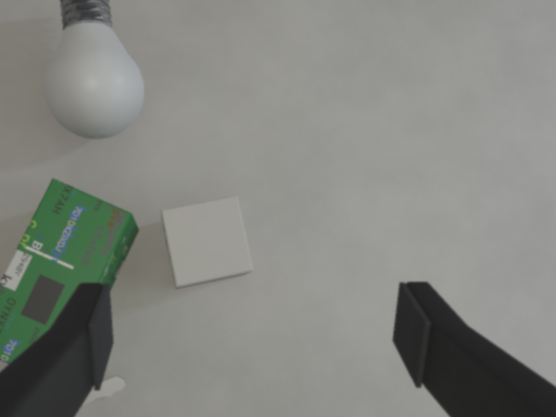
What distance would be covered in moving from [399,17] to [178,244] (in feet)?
0.647

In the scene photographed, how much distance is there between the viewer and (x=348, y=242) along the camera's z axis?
1.109 feet

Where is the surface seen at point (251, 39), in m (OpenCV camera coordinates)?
(-0.015, -0.098, 0.348)

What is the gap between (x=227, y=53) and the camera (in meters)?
0.344

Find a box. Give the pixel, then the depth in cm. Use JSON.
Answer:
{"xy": [54, 267], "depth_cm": 25.0}

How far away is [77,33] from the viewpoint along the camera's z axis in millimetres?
289

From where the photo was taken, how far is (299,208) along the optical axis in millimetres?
336

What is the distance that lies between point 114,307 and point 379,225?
0.154 meters

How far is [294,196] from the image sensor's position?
1.105 feet

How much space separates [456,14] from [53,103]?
0.244 metres

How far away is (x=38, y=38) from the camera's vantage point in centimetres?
32.6

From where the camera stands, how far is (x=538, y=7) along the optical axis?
384 millimetres

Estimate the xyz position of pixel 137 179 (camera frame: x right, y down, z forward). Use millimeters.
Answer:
(-77, -16, 323)

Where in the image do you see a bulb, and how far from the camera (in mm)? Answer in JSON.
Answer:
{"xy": [91, 66], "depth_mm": 278}

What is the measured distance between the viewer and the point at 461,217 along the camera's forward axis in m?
0.352
